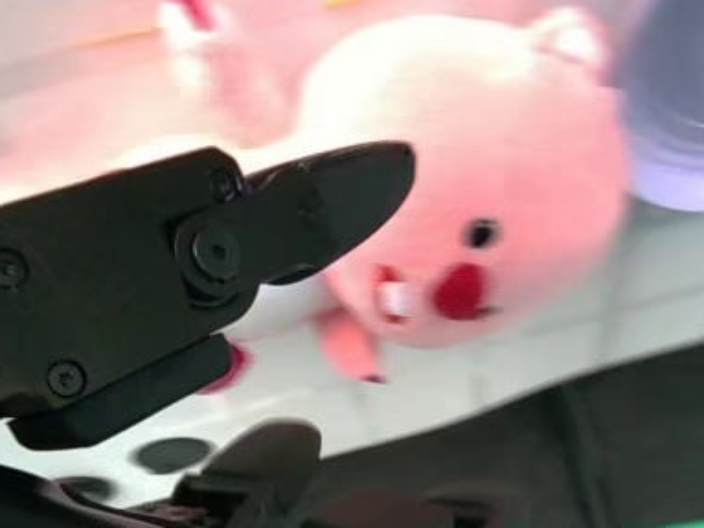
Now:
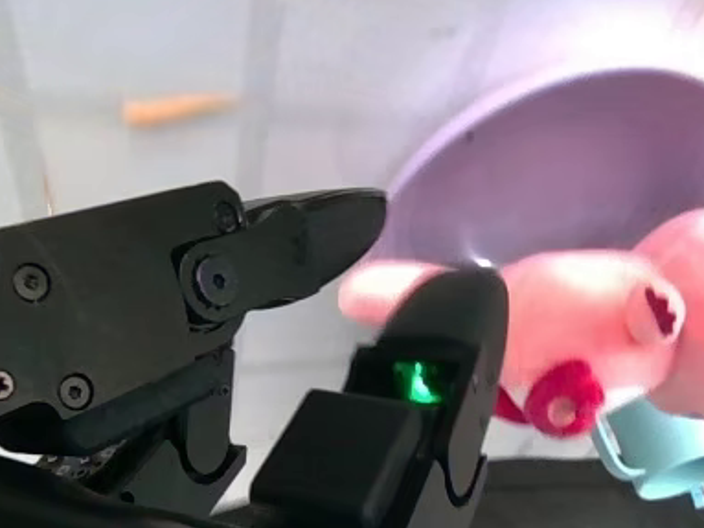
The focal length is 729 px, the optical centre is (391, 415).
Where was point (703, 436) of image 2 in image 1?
out of view
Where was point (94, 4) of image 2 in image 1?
out of view
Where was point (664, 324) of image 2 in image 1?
out of view
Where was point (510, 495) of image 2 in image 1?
out of view
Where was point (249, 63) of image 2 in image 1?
out of view
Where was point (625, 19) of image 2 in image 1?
out of view
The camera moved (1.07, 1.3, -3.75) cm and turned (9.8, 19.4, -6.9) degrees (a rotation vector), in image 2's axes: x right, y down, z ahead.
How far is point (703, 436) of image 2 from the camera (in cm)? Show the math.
Match in image 1: out of view, so can't triangulate
Estimated depth ≈ 52.1 cm
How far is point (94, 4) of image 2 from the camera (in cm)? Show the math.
Match in image 1: out of view, so can't triangulate
Estimated depth ≈ 23.5 cm
